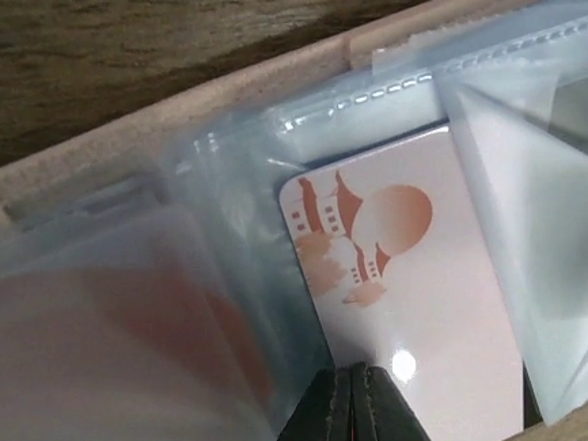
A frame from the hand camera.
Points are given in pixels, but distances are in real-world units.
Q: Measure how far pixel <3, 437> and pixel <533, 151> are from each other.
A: roughly 0.079 m
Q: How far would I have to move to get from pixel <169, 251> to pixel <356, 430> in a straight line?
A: ~0.034 m
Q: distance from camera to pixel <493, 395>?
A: I'd estimate 0.105 m.
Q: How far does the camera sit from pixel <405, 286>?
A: The camera is 0.082 m from pixel <405, 286>.
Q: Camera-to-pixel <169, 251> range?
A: Looks like 0.066 m.
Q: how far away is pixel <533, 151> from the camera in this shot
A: Maybe 0.072 m.
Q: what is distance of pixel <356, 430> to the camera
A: Pixel <356, 430> sits about 0.072 m away.
